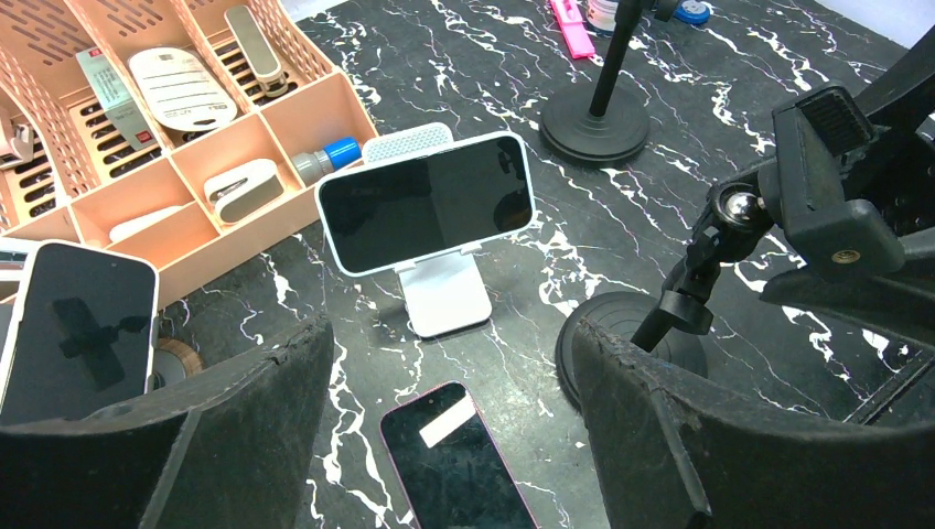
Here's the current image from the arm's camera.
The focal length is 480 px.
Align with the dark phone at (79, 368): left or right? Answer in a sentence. Relative to my fingers, the dark phone at (79, 368) is on my left.
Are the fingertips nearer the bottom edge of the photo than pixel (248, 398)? No.
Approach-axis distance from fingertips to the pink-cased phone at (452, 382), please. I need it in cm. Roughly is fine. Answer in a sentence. To be level with the pink-cased phone at (452, 382), the gripper must still advance 8 cm.
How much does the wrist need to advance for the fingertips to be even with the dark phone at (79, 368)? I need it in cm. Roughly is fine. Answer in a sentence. The dark phone at (79, 368) lies ahead of the gripper tips, along the gripper axis, by 6 cm.
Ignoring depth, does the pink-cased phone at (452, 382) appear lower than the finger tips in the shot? Yes.
